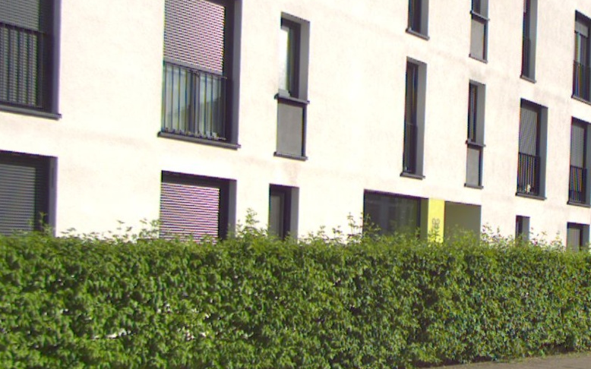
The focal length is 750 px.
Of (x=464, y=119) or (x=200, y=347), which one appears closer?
(x=200, y=347)

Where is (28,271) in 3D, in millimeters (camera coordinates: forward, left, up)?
(6260, 2111, -684)

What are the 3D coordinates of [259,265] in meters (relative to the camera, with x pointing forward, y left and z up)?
(7.53, 0.34, -0.78)

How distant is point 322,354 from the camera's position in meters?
8.03

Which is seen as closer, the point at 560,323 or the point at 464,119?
the point at 560,323

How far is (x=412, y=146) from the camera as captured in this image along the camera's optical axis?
16004mm

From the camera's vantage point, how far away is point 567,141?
20.2 metres

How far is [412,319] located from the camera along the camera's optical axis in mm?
8746

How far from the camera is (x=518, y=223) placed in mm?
18361

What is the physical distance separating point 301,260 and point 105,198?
13.7 ft

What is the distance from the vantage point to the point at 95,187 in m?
10.9

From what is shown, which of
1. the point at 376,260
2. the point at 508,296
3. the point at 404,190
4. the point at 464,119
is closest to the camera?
the point at 376,260

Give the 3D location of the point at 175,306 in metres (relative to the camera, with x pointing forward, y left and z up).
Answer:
(7.07, 1.10, -1.09)

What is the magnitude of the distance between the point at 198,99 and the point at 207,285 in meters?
5.61

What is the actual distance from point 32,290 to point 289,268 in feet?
8.14

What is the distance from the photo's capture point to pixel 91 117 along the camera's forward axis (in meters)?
10.9

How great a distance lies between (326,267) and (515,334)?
3593 millimetres

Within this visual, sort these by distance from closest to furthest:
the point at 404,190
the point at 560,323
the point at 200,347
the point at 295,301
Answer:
1. the point at 200,347
2. the point at 295,301
3. the point at 560,323
4. the point at 404,190

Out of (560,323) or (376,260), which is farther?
(560,323)

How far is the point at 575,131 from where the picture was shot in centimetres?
2098

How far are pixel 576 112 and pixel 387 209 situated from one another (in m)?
7.18

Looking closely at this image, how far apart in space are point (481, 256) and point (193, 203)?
483 cm

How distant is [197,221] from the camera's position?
40.1 ft
